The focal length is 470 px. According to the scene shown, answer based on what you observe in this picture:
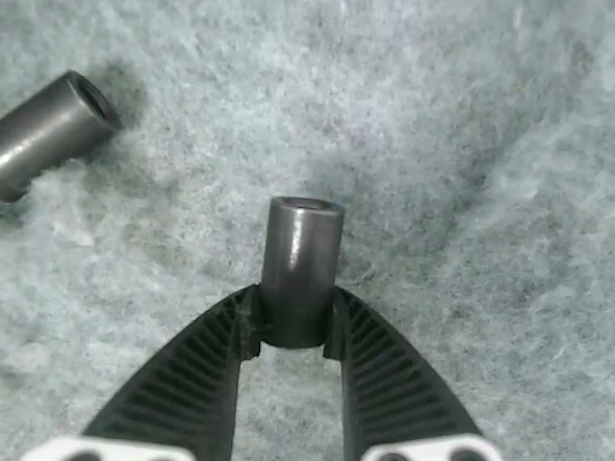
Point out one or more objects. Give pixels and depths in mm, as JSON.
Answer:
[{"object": "dark steel sleeve", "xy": [299, 257], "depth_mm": 114}]

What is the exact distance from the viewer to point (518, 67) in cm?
12.7

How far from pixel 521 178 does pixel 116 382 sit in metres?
0.129

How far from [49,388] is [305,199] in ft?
0.302

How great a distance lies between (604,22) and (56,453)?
0.157 m

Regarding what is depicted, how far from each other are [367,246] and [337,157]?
26 millimetres

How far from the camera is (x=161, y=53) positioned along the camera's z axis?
0.408ft

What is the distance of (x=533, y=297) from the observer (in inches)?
5.40

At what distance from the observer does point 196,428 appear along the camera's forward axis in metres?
0.085

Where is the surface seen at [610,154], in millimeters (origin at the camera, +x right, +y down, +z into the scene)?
(84, -21, 131)

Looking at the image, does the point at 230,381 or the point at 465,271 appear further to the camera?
the point at 465,271

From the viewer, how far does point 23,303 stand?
0.134 metres

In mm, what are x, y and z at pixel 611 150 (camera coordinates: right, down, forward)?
(85, -22, 131)

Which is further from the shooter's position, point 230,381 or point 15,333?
point 15,333

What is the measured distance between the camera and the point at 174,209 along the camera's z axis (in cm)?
13.1

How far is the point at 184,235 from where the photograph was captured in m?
0.132

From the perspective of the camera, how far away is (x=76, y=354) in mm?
136
